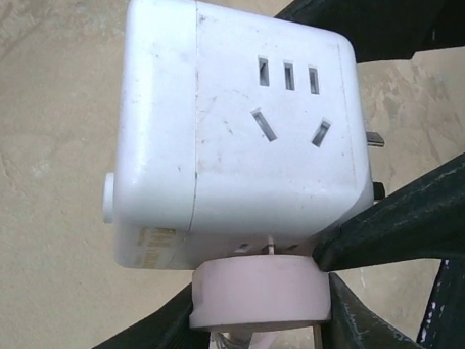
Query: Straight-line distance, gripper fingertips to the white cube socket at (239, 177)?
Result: 66mm in a straight line.
